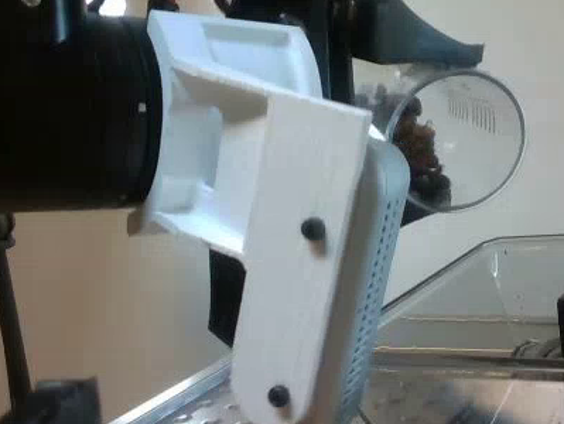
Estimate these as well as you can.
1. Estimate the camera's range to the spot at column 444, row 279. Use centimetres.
34.1 cm.
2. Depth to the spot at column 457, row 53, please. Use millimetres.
307 mm.
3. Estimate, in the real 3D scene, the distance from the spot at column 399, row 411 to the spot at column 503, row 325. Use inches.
4.4 in.
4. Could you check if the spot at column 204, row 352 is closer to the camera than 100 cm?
No.
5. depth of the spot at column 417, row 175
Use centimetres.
32.2 cm.
